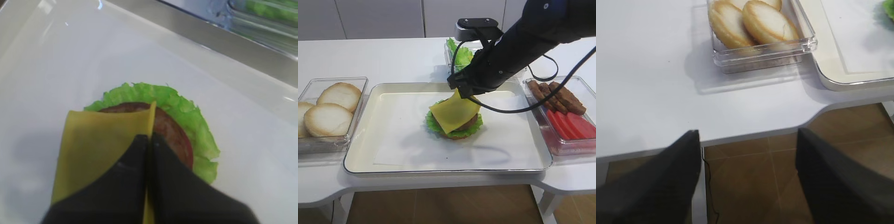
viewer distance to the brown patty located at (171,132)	15.1 centimetres
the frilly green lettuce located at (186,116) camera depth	16.9 centimetres
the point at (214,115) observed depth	18.9 centimetres
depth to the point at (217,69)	19.8 centimetres
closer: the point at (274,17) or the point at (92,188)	The point at (92,188)
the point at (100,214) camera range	5.0 centimetres
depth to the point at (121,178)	7.4 centimetres
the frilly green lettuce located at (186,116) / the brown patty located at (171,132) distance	2.4 centimetres
